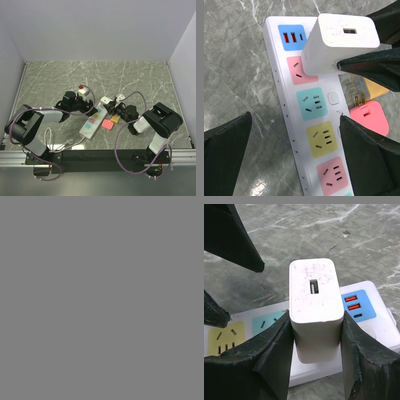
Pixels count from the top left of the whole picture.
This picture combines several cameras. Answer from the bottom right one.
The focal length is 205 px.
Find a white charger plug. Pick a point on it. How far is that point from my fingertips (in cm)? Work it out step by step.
Where the fingertips would meet: at (316, 316), depth ≈ 14.9 cm
White charger plug: at (315, 305), depth ≈ 12.0 cm
Ahead = object depth - fingertip depth = 12.0 - 14.9 = -2.9 cm
Right of the fingertips ≈ 0.0 cm
Down from the fingertips ≈ -1.0 cm
Distance = sqrt(ahead^2 + right^2 + down^2) = sqrt((-2.9)^2 + 0.0^2 + (-1.0)^2) = 3.1 cm
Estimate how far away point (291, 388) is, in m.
0.192
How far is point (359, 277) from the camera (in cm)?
26.3
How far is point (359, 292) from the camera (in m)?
0.214
